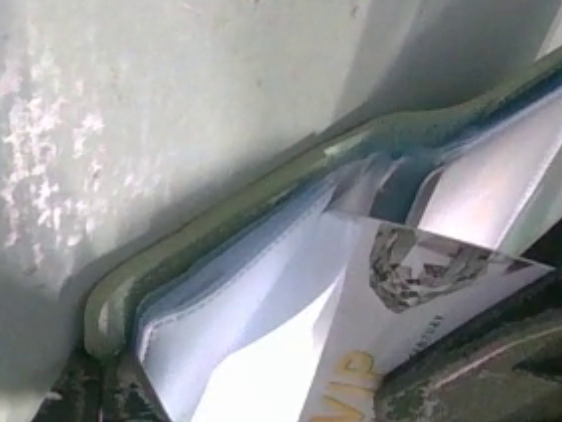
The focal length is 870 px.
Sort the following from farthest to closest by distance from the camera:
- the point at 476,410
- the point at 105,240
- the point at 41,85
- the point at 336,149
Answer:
1. the point at 476,410
2. the point at 336,149
3. the point at 105,240
4. the point at 41,85

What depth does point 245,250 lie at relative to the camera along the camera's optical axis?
156 mm

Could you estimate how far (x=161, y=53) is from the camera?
0.113 m

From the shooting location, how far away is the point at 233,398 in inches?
7.38

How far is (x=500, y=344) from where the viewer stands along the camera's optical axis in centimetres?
18.3

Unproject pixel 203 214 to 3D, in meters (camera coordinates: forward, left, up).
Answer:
(0.148, 0.014, -0.001)

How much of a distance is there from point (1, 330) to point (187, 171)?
3.8cm

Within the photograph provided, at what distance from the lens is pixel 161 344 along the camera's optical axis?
149mm

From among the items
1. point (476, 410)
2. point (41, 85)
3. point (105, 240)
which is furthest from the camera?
point (476, 410)

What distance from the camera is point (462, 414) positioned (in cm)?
20.0

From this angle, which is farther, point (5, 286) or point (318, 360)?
point (318, 360)

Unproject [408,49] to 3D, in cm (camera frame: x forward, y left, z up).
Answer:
(17.5, -2.3, 3.1)

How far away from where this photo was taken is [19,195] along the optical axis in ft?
0.349

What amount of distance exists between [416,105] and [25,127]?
0.113 meters

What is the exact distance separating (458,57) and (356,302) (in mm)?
57

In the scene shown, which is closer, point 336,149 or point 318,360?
point 336,149

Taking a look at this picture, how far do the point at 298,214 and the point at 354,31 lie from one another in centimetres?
3.4

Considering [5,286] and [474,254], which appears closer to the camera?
[5,286]

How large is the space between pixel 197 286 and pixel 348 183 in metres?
0.042

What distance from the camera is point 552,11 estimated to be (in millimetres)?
229

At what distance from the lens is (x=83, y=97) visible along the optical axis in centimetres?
10.6

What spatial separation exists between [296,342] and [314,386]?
0.065 ft

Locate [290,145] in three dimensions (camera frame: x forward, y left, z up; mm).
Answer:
(159, -1, 12)
